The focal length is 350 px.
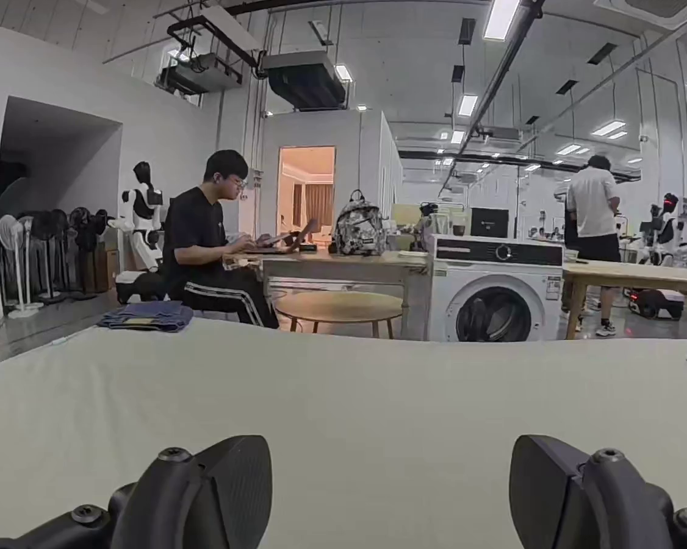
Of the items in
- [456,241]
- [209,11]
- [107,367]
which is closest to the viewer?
[107,367]

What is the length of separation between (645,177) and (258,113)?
297.16 inches

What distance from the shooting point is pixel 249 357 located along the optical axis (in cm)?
81.8

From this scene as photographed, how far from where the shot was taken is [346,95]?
6605 mm

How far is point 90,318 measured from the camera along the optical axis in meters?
2.978

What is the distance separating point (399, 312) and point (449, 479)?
138.7cm

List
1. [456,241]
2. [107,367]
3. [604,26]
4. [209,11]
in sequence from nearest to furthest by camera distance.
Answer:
[107,367] < [456,241] < [209,11] < [604,26]

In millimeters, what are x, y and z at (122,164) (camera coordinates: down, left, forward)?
(-1558, 3172, 4211)

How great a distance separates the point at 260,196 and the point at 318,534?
681.9 cm

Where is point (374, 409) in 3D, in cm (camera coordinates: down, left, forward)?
(24.3, -5.2, 59.1)

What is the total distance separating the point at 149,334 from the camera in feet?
2.955

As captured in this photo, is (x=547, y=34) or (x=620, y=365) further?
(x=547, y=34)

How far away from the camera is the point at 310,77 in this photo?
16.475 ft

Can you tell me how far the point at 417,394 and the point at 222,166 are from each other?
1.524 metres

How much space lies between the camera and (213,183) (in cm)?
171.3

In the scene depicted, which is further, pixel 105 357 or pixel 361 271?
pixel 361 271

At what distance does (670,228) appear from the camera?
280.8cm

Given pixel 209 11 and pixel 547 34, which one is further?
pixel 547 34

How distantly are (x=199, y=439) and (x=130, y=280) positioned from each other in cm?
351.7

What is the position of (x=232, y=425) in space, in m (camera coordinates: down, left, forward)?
(0.242, 0.185, 0.516)

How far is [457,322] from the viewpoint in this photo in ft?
4.859

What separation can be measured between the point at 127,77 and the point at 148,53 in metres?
1.270

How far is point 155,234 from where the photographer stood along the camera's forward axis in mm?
3495
